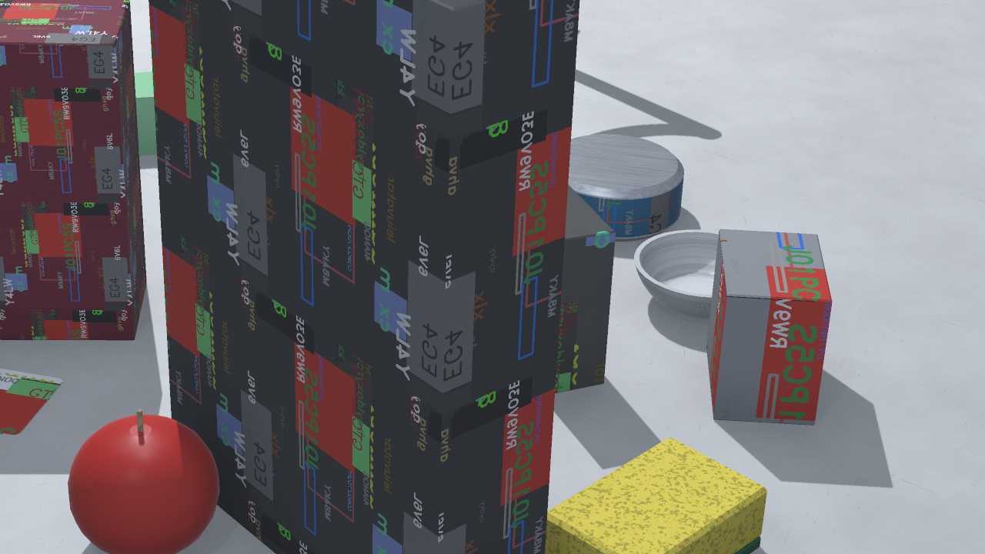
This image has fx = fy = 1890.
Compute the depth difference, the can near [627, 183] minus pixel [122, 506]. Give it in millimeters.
309 millimeters

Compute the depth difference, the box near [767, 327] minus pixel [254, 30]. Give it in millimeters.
199 millimeters

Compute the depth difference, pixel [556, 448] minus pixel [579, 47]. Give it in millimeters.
-458 millimeters

